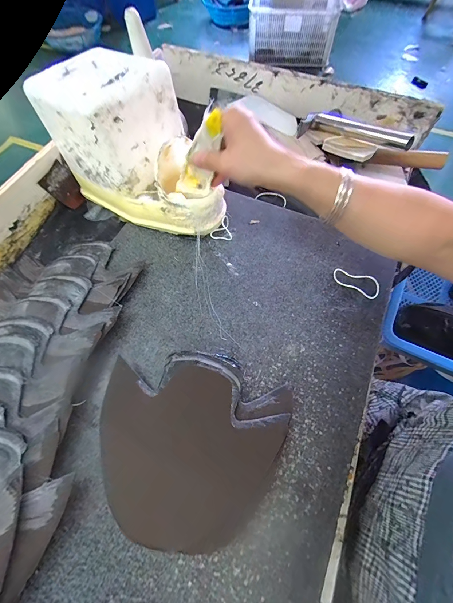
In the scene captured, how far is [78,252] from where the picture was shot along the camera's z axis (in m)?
0.420

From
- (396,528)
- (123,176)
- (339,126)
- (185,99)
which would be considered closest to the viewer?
(396,528)

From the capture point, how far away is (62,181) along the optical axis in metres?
0.469

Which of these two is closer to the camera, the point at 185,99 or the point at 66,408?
the point at 66,408

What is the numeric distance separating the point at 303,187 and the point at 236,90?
41.1 cm

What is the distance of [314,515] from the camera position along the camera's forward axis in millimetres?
270

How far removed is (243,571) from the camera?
0.831 feet

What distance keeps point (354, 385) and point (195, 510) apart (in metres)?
0.214

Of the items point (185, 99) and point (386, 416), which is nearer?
point (386, 416)

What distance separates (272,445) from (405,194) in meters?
0.295

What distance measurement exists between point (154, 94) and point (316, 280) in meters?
0.318

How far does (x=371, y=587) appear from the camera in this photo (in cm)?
24.4

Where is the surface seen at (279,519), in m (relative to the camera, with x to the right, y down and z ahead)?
(0.051, 0.210, 0.269)

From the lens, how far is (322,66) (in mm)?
2171

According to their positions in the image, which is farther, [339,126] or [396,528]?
[339,126]

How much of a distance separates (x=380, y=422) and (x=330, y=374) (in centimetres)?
13.7

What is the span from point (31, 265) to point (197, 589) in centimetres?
45.1

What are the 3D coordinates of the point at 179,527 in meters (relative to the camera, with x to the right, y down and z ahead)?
(-0.044, 0.209, 0.260)

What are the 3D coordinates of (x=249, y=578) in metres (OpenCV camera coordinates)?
(0.021, 0.248, 0.251)

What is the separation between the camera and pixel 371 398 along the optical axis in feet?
1.392

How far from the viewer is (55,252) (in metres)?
0.451

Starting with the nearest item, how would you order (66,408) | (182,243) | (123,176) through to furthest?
1. (66,408)
2. (123,176)
3. (182,243)

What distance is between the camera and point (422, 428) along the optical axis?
0.296m
